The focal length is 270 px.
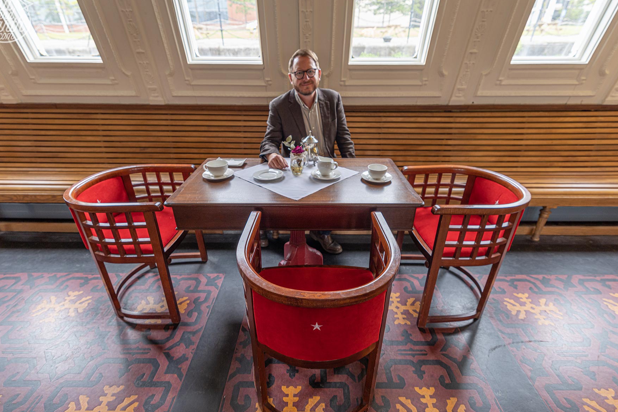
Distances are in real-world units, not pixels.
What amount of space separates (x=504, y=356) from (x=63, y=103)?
484 centimetres

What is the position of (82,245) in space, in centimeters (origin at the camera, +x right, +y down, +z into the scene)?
(-240, 42, 281)

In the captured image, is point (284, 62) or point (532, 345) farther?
point (284, 62)

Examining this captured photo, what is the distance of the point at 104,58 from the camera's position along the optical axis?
2808 mm

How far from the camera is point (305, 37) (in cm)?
266

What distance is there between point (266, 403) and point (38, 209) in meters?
3.50

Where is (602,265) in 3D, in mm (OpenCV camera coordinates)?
(2756, 562, 2535)

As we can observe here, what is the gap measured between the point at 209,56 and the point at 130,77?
35.5 inches

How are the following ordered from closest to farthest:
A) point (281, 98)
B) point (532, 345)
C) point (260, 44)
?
point (532, 345) < point (281, 98) < point (260, 44)

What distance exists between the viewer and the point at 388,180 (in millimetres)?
1739

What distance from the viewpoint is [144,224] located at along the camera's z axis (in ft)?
5.26

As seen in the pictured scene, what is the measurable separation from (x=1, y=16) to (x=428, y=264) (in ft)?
14.7

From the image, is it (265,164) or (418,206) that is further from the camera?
(265,164)

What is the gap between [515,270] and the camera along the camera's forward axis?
2.49 meters

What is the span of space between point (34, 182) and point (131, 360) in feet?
7.89

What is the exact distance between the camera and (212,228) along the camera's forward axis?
1600 millimetres

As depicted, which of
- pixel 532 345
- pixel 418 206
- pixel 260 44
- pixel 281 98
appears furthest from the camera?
pixel 260 44

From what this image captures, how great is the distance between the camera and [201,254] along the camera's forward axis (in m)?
2.52

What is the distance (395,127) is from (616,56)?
2.19 metres

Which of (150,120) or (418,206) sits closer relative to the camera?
(418,206)

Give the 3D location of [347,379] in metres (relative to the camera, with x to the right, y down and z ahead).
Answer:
(0.23, 1.04, 1.60)

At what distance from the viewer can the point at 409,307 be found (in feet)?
6.88

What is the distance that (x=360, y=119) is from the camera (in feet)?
10.3
